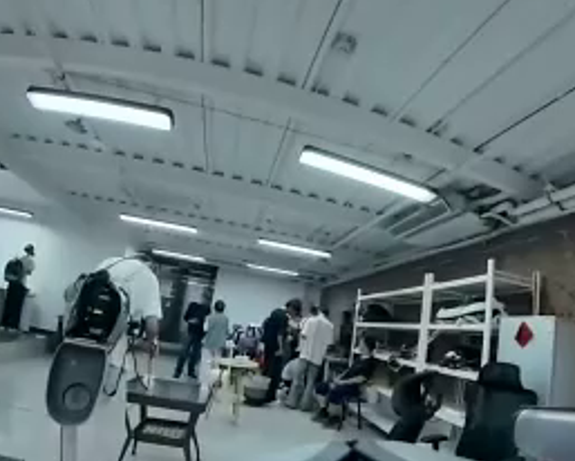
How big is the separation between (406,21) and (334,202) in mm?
2882

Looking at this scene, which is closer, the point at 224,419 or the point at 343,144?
the point at 343,144

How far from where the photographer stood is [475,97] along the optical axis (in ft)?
6.976

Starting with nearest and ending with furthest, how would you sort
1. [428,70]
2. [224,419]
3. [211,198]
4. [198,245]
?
[428,70] → [224,419] → [211,198] → [198,245]

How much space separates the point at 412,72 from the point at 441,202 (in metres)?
1.618

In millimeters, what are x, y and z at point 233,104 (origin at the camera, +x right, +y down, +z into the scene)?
(-458, -1059, 2819)

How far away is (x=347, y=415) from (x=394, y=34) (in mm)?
4540

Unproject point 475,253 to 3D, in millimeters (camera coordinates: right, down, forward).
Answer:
(2246, 240, 3664)

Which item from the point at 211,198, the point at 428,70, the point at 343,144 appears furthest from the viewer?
the point at 211,198

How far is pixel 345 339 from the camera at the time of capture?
492.1 centimetres

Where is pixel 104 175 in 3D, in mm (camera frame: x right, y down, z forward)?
(-2574, -807, 4604)

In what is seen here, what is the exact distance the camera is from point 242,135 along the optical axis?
10.909 feet

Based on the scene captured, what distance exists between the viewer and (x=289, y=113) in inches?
96.71

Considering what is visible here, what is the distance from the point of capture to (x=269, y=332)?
456.5 centimetres

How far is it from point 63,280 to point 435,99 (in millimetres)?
5932

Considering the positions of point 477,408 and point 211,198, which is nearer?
point 477,408

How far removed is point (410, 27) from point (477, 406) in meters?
2.528

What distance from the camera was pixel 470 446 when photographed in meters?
1.832

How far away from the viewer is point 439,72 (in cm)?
202.0

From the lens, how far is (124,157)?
163.07 inches

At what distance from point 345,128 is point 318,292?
3705 mm

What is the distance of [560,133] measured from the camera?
2122mm
